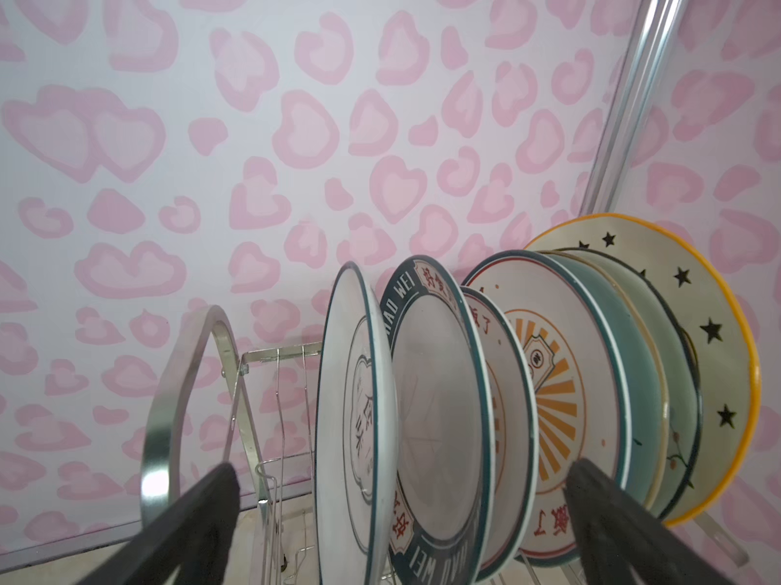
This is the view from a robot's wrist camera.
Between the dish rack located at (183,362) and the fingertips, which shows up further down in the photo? The fingertips.
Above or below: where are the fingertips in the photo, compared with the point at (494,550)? Above.
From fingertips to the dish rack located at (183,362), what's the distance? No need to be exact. 15 cm.
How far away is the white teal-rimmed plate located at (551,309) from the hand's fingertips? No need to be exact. 17 cm.
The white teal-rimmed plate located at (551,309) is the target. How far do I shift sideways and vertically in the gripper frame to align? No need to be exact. Right by 11 cm / down by 2 cm.
